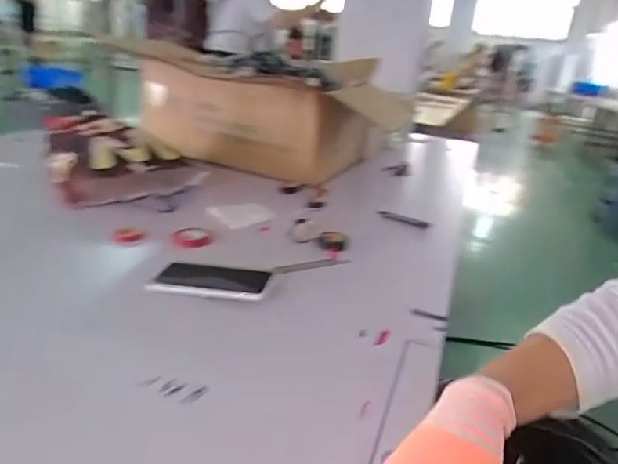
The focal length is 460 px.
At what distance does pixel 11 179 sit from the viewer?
1.00 m

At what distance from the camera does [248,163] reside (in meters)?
1.20

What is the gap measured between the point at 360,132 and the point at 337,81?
11.96 inches

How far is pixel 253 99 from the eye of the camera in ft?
3.76

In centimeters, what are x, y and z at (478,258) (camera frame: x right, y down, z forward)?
(102.6, 15.8, 268.7)

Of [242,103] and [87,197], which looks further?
[242,103]

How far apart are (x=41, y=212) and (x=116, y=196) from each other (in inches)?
5.23

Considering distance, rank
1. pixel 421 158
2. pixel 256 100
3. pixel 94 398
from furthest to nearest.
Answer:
pixel 421 158, pixel 256 100, pixel 94 398

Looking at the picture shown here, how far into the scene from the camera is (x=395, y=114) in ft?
4.33

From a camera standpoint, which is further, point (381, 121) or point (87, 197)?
point (381, 121)

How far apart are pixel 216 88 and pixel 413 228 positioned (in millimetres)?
619

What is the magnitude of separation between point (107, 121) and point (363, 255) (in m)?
0.62

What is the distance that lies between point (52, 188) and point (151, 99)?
0.51 metres

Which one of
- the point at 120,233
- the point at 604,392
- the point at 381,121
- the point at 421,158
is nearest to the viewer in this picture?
the point at 604,392

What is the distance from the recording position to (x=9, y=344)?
49.3 centimetres

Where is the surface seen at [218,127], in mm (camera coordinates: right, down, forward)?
(-239, -277, 1229)

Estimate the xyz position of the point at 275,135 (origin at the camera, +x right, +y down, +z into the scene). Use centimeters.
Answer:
(-8.9, -25.9, 124.0)

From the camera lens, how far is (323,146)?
1255 millimetres

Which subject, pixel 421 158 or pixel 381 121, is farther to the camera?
pixel 421 158

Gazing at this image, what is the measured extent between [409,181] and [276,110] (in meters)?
0.88

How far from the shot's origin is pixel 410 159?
71.73 inches

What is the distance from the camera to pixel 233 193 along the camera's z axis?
99.4cm

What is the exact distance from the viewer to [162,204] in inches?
35.79
